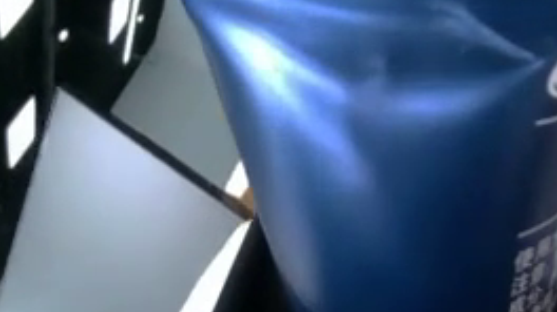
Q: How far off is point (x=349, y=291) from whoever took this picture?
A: 6.4cm.
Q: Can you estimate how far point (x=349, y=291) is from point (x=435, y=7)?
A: 2.8cm.
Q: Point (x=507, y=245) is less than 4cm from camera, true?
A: Nope.
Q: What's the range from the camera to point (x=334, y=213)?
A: 6.0cm.
